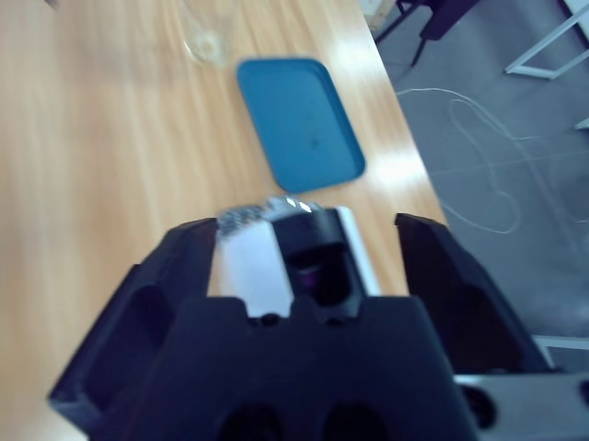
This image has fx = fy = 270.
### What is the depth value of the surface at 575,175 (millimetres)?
roughly 2161 mm

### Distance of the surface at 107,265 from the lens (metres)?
roughly 0.315 m

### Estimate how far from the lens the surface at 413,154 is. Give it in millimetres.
roughly 528 mm

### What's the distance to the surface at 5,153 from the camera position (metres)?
roughly 0.306 m

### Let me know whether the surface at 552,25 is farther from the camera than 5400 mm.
no

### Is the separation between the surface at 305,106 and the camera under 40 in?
yes

